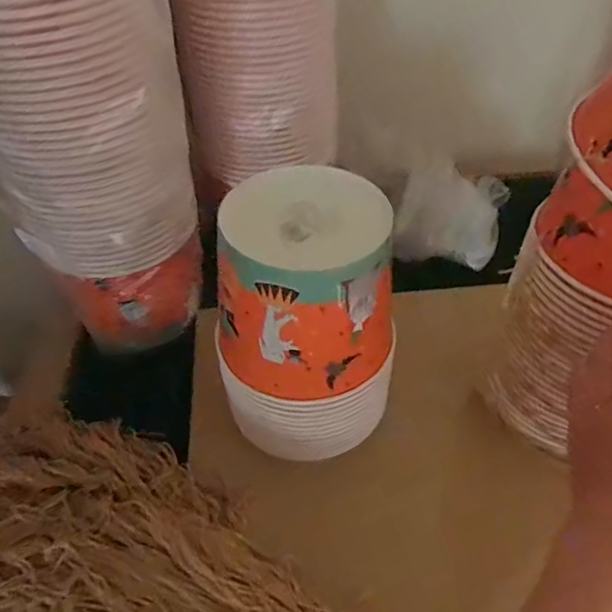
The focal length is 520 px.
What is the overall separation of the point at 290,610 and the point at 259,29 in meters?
0.49

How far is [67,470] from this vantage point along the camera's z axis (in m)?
0.44

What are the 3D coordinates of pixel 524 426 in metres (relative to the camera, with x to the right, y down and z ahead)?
(0.209, 0.116, 0.502)

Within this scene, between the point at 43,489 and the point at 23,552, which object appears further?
the point at 43,489

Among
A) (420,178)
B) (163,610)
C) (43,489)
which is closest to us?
(163,610)

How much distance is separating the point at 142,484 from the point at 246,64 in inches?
15.67

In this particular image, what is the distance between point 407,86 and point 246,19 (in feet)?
1.33

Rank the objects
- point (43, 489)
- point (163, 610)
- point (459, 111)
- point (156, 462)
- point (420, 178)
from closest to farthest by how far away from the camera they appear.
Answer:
point (163, 610) < point (43, 489) < point (156, 462) < point (420, 178) < point (459, 111)

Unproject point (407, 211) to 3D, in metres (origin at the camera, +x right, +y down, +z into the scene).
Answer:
(0.126, -0.117, 0.652)

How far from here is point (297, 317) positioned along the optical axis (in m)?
0.37

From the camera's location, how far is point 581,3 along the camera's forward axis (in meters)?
0.70

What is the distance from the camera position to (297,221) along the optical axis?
396mm

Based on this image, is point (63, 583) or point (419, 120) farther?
point (419, 120)

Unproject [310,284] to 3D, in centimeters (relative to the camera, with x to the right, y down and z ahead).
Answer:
(0.3, -1.4, 35.5)

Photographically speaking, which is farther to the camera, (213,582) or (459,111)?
(459,111)

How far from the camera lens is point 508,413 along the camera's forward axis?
50.7cm

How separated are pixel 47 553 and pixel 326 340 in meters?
0.25

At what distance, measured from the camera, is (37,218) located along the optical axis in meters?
0.45

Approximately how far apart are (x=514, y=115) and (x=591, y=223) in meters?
0.51

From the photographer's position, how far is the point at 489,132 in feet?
2.69

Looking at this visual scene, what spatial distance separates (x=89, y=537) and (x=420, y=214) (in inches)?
19.40

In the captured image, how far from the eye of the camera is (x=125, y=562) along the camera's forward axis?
37.2 centimetres

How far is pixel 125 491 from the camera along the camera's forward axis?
1.407ft
